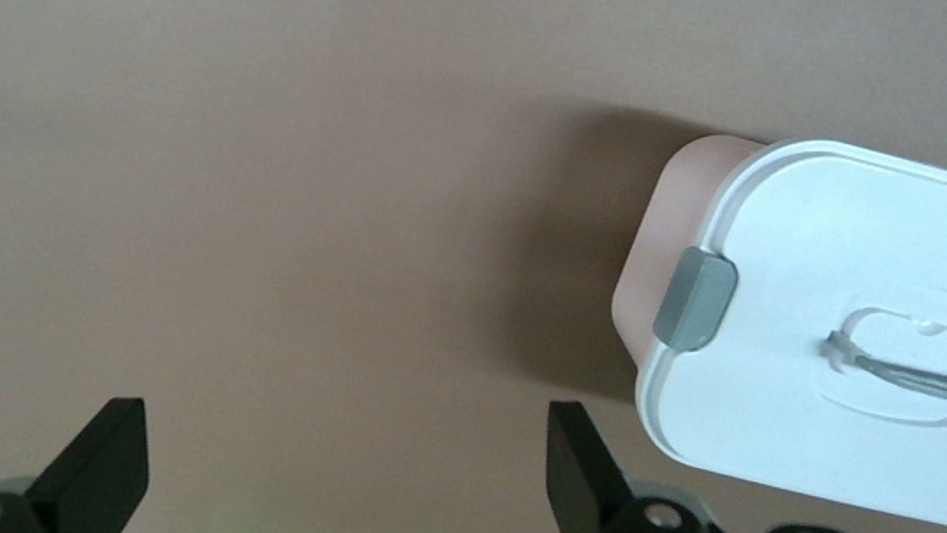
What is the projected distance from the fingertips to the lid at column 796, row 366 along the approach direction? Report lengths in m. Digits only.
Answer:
0.27
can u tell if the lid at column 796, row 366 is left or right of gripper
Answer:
right
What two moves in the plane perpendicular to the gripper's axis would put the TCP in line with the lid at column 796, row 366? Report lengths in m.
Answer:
0.28 to the right, 0.08 down
